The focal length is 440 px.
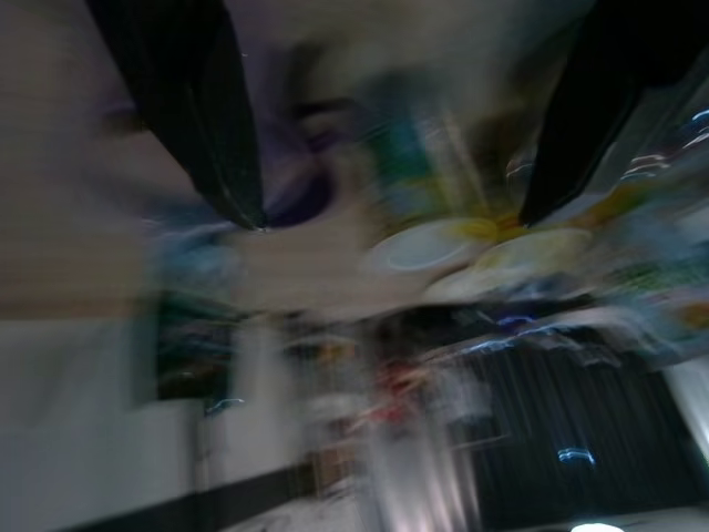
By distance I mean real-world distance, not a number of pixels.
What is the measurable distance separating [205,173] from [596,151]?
0.069m

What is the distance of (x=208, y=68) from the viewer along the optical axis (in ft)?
0.223

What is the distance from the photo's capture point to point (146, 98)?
0.066 meters

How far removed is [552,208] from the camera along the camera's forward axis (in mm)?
94

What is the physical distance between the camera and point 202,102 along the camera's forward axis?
6.8 cm

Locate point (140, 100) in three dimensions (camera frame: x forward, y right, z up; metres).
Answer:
(0.067, -0.033, 0.027)

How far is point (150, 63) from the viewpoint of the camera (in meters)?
0.062

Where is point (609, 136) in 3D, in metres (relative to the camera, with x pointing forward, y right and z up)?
(0.072, 0.042, 0.023)

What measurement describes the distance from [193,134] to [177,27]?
16 mm

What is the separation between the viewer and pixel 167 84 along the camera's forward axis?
0.064m

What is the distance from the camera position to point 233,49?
0.077m

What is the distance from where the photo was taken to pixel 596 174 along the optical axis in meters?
0.079

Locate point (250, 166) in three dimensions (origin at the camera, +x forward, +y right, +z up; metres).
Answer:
(0.092, -0.022, 0.023)

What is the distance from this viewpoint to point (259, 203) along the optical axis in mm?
103
